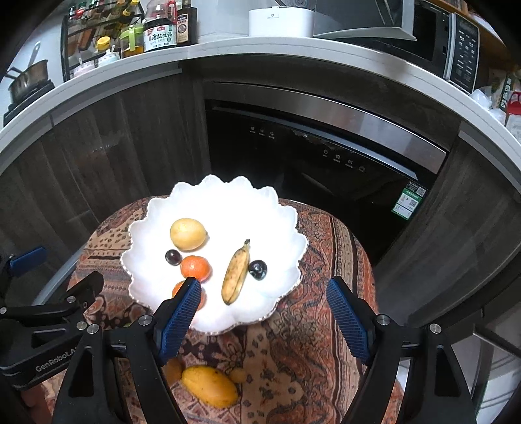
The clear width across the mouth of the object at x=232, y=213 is 10.3 inches.
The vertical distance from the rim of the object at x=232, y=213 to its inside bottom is 2.3 inches.
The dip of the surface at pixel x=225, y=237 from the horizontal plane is 11 degrees.
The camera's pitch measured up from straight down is 45 degrees.
